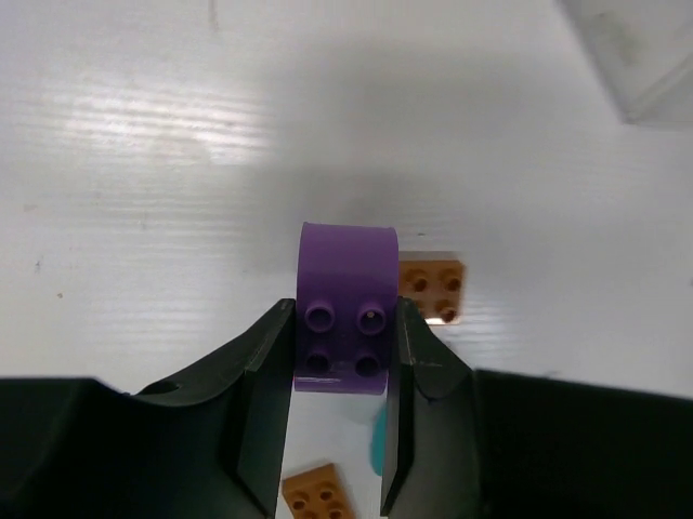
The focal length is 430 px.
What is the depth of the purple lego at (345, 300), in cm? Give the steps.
Physical size ≈ 5.7 cm
Opposite edges: (341, 393), (350, 226)
Apparent size = √((350 - 341)² + (393 - 226)²) = 167 px
Distance = focal length × physical size / apparent size = 430 × 5.7 / 167 = 14.7 cm
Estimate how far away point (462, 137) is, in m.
0.193
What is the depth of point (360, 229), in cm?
14.9
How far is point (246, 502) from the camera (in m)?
0.080
